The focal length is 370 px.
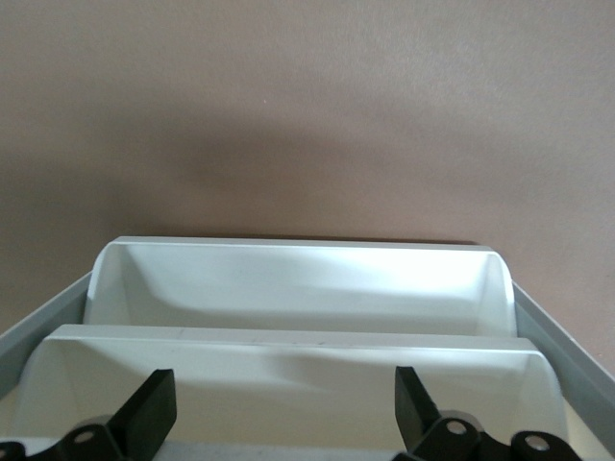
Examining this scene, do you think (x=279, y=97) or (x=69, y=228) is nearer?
(x=279, y=97)

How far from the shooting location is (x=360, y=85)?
22.0cm

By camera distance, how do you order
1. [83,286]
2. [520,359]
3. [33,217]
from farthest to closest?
[33,217] > [83,286] > [520,359]

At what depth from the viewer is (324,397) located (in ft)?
0.620

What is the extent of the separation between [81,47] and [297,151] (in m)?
0.140

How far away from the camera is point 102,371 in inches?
7.40

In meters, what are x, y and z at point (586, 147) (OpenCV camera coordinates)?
(0.171, -0.054, 0.229)

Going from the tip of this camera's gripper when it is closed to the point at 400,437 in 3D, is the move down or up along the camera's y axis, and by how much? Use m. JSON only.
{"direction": "down", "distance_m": 0.044}

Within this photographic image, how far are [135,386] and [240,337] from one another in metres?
0.061

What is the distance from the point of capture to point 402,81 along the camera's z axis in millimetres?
218

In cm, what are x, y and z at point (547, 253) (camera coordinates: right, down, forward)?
(16.3, 1.3, 25.5)

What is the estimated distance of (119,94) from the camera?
0.741 ft

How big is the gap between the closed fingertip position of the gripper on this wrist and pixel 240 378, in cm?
3.6

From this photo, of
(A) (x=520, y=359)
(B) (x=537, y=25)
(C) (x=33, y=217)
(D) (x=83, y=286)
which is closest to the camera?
(A) (x=520, y=359)

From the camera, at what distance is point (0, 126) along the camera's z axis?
0.770 ft

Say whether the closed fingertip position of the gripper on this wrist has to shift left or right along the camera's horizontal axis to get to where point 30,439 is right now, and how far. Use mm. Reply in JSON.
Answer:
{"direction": "left", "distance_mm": 88}

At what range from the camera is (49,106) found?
0.229m

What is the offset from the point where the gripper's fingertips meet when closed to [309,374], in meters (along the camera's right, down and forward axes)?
(0.010, 0.007, 0.021)

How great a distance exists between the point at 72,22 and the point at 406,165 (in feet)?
0.702

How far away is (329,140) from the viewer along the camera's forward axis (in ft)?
0.761

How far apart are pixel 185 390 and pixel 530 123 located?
24.9 centimetres

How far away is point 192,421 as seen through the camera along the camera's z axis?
19.6 cm

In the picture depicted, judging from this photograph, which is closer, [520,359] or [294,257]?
[520,359]

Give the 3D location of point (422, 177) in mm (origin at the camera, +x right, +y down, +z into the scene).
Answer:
(72, -37, 238)

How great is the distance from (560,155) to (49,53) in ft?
1.038

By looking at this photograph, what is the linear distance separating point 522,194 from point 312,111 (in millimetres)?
145

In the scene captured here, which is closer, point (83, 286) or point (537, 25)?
point (537, 25)
